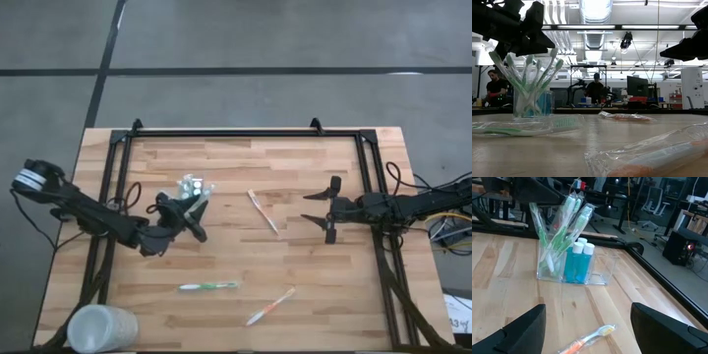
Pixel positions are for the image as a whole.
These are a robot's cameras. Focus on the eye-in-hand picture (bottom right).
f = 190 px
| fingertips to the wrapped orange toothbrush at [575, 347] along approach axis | 5.4 inches |
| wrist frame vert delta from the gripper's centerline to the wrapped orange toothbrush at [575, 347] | 5.4 inches down |
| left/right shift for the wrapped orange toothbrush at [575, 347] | 0.3 inches to the left |
